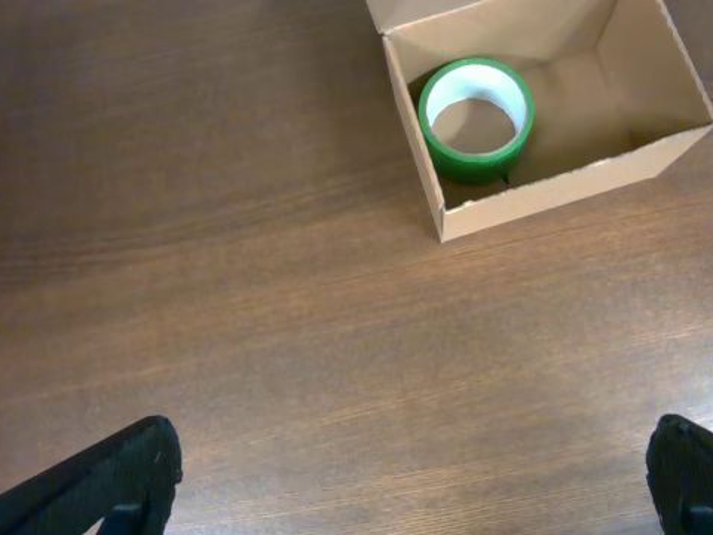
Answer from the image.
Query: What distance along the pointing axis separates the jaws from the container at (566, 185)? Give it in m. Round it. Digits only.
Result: 0.27
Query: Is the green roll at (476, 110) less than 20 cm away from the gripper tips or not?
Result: no
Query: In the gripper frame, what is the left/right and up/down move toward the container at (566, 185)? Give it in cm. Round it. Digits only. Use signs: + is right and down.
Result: [11, 3]
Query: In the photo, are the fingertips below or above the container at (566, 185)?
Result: below
